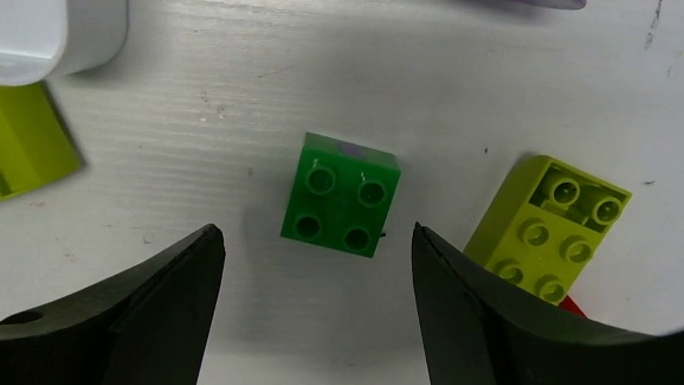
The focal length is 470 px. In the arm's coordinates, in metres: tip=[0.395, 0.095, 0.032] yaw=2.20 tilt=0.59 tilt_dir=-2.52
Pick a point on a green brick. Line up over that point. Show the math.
Green brick: at (344, 181)
Going straight down, the gripper lands at: (316, 237)
Gap right in the picture ≈ 0.009 m
Gap up in the picture ≈ 0.019 m
Picture right, in the arm's axes = (cos(yaw), sin(yaw)) = (cos(2.20), sin(2.20)) = (-0.589, 0.808)
Picture up, in the arm's axes = (-sin(yaw), cos(yaw)) = (-0.808, -0.589)
Move = gap right × picture right + gap up × picture up = 0.009 × (-0.589, 0.808) + 0.019 × (-0.808, -0.589) = (-0.021, -0.004) m
New position = tip + move = (0.395, 0.095) + (-0.021, -0.004) = (0.374, 0.091) m
Length of the move = √((-0.021)² + (-0.004)²) = 0.021 m
Lined up before the move (within 0.02 m)? 0.021 ≥ 0.02, so no
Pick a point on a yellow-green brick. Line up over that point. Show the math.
Yellow-green brick: at (17, 148)
Going straight down, the gripper lands at: (316, 237)
Gap right in the picture ≈ -0.090 m
Gap up in the picture ≈ 0.029 m
Picture right, in the arm's axes = (cos(yaw), sin(yaw)) = (cos(2.20), sin(2.20)) = (-0.589, 0.808)
Picture up, in the arm's axes = (-sin(yaw), cos(yaw)) = (-0.808, -0.589)
Move = gap right × picture right + gap up × picture up = -0.090 × (-0.589, 0.808) + 0.029 × (-0.808, -0.589) = (0.030, -0.090) m
New position = tip + move = (0.395, 0.095) + (0.030, -0.090) = (0.425, 0.005) m
Length of the move = √(0.030² + (-0.090)²) = 0.095 m
Lined up before the move (within 0.02 m)? 0.095 ≥ 0.02, so no
